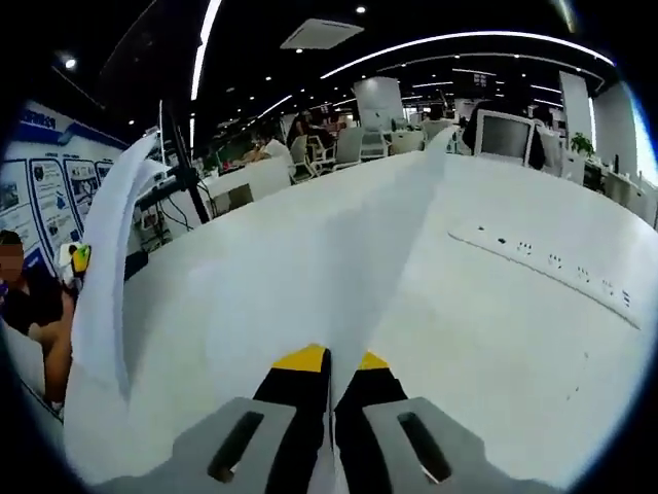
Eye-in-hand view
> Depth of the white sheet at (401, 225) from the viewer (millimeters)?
256 mm.
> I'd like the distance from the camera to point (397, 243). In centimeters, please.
About 22.4 cm from the camera.
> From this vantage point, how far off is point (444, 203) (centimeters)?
That's 29.0 cm.
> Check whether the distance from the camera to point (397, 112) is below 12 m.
Yes.
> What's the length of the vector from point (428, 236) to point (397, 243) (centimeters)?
Roughly 3.8 cm in a straight line.
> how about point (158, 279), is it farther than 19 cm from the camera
Yes.
